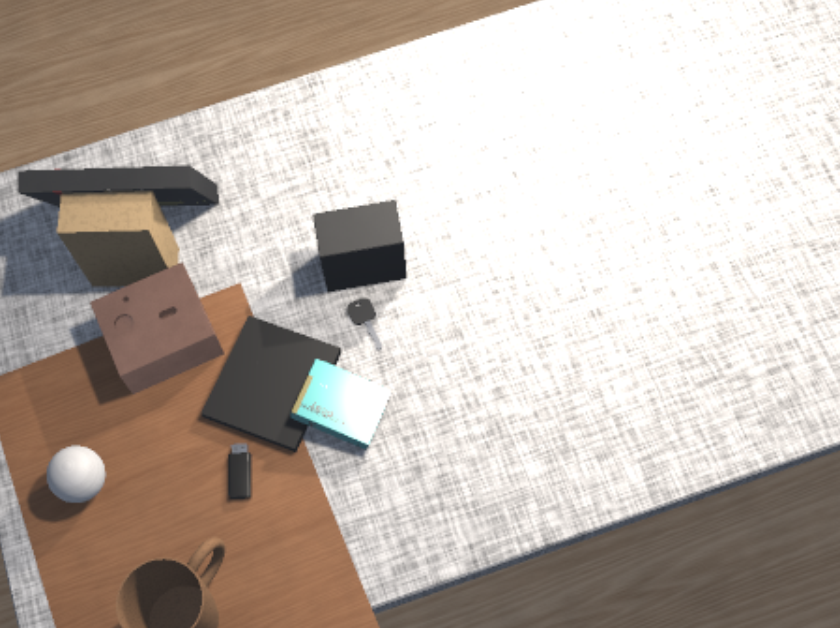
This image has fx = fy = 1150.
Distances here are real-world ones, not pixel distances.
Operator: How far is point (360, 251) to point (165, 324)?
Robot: Approx. 188 mm
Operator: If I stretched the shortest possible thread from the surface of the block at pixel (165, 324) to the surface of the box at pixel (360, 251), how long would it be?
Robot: Approx. 113 mm
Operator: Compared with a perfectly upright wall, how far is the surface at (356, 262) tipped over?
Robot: Approx. 0 deg
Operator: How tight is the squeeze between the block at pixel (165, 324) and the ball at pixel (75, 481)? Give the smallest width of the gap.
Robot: Approx. 67 mm
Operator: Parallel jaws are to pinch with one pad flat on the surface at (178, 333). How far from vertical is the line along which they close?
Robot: Approx. 0 deg
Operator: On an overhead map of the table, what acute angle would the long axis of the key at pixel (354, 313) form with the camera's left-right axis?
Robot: Approx. 65 deg
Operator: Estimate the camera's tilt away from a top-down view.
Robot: Approx. 25 deg
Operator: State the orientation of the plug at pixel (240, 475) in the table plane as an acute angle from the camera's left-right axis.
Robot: Approx. 86 deg
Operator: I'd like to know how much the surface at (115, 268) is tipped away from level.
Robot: Approx. 90 deg
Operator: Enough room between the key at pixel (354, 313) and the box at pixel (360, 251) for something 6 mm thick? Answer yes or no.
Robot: Yes
